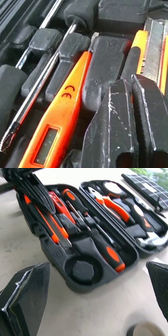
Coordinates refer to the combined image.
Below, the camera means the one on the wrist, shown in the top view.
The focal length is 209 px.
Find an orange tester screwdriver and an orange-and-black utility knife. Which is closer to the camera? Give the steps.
Orange tester screwdriver: pixel (56, 126), depth: about 10.4 cm
Orange-and-black utility knife: pixel (156, 47), depth: about 12.7 cm
Comparison: 10.4 < 12.7
Closer: orange tester screwdriver
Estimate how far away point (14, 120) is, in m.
0.108
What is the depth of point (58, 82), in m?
0.122
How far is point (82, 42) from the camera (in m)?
0.133
